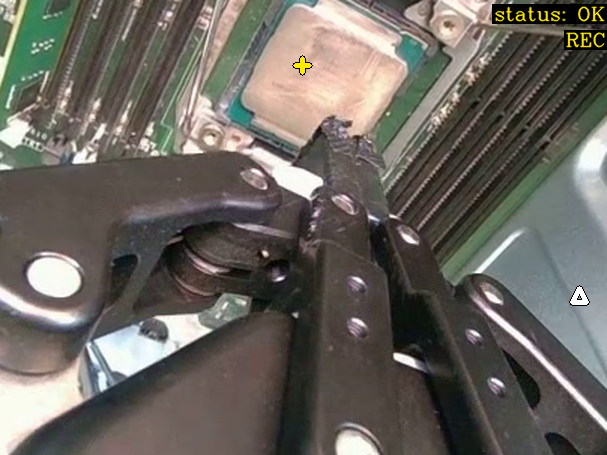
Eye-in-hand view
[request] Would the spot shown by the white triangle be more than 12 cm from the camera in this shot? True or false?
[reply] True.
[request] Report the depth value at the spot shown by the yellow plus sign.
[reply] In this image, the depth of the spot shown by the yellow plus sign is roughly 18.3 cm.
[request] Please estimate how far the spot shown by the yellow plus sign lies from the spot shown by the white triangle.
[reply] The distance from the spot shown by the yellow plus sign to the spot shown by the white triangle is 11.1 cm.
